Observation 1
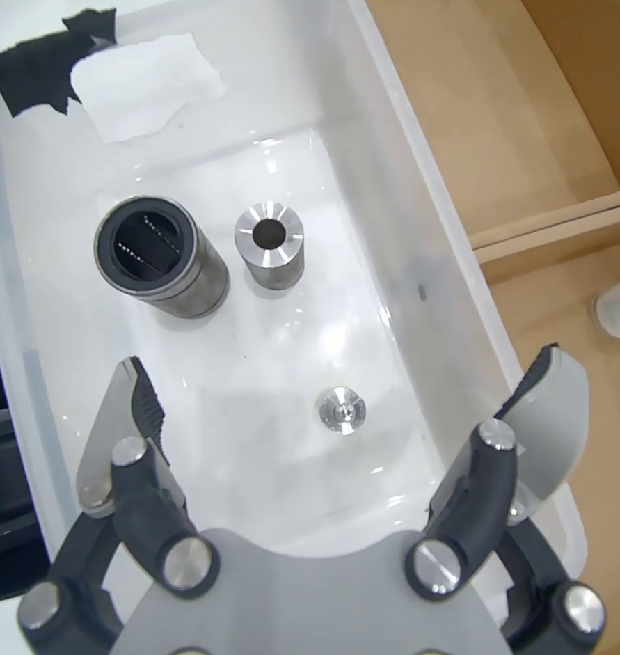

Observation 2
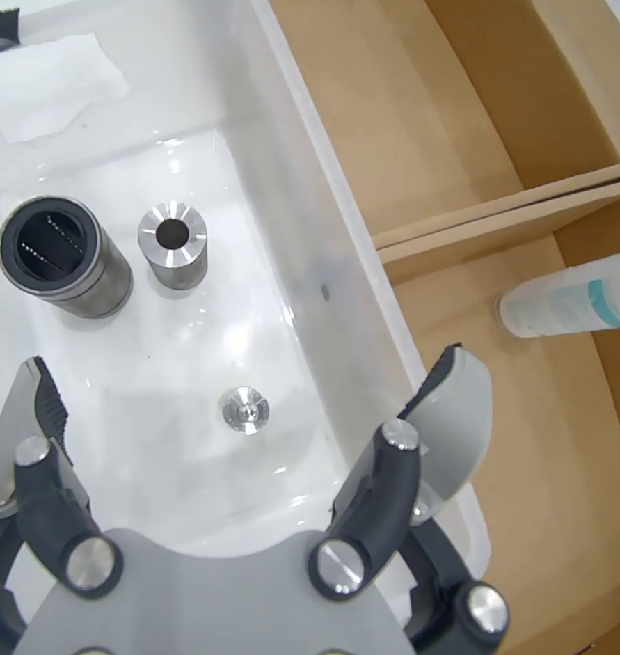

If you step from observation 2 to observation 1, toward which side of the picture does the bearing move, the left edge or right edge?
Right edge
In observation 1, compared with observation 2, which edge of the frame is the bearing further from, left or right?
Left
